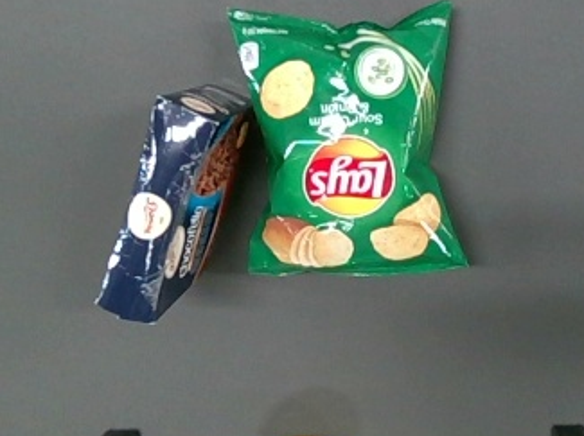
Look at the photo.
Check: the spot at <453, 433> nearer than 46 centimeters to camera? no
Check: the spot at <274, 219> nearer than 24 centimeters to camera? no
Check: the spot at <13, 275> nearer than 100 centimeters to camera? yes
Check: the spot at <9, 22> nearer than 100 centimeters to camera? yes
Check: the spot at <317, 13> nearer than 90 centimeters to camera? yes
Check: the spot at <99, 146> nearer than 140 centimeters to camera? yes
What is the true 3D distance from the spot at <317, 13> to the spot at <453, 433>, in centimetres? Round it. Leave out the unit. 37
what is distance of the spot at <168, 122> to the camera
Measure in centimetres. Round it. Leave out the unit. 45
